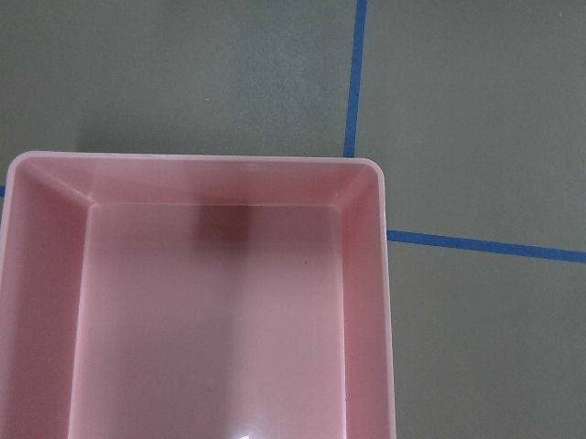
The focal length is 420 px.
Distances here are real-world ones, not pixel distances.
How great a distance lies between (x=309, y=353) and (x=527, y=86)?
0.341 m

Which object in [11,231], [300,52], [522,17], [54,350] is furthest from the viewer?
[522,17]

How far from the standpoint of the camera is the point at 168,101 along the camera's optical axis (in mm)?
394

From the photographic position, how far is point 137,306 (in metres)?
0.356

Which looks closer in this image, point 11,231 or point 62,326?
point 11,231

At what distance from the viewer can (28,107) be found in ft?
1.258

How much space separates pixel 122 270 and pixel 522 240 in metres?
0.363

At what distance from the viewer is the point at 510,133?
1.363 ft

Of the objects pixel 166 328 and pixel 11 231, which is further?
pixel 166 328

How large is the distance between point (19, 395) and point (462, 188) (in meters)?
0.390

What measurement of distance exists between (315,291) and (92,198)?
206 millimetres

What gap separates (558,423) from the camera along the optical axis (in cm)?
36.8

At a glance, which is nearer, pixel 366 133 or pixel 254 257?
pixel 254 257

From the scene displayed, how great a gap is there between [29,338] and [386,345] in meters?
0.241

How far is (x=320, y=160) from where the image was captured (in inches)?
11.43

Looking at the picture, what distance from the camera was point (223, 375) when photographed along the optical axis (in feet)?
1.153

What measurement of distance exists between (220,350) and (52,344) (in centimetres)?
12.6

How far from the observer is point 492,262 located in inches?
15.36

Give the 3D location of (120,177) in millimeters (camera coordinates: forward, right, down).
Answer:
(315, -129, -30)

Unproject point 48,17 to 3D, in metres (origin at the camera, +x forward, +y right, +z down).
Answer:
(0.401, -0.233, -0.191)

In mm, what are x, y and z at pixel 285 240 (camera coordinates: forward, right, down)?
(376, -8, 20)

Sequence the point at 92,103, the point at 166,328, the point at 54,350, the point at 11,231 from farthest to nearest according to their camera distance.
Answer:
the point at 92,103
the point at 166,328
the point at 54,350
the point at 11,231

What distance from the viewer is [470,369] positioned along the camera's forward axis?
0.371 meters
